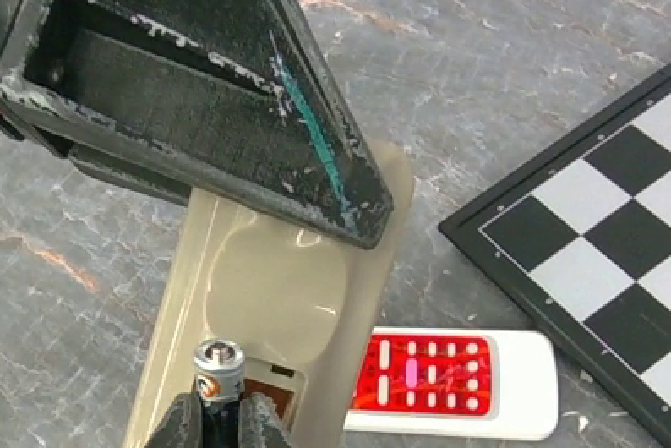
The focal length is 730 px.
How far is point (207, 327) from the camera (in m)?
0.161
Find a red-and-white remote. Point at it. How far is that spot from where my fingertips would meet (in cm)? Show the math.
Where the fingertips would meet: pixel (221, 407), depth ≈ 15.0 cm
Red-and-white remote: pixel (450, 381), depth ≈ 35.6 cm
Ahead = object depth − fingertip depth = 35.6 − 15.0 = 20.6 cm
Right of the fingertips ≈ 10.9 cm
Down from the fingertips ≈ 1.0 cm
Distance = √(ahead² + right² + down²) = √(20.6² + 10.9² + 1.0²) = 23.3 cm
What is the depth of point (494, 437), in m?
0.356
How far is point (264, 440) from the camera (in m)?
0.115
